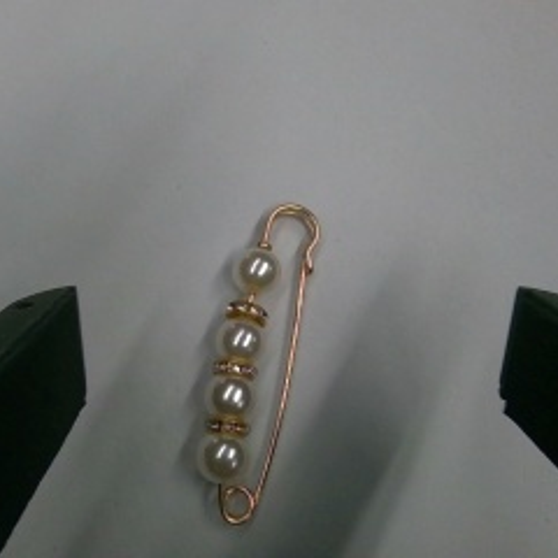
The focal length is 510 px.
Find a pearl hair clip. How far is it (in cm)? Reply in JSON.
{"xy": [222, 459], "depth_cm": 11.0}
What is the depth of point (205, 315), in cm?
12.5
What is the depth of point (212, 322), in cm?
12.5
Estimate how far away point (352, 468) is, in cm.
11.9
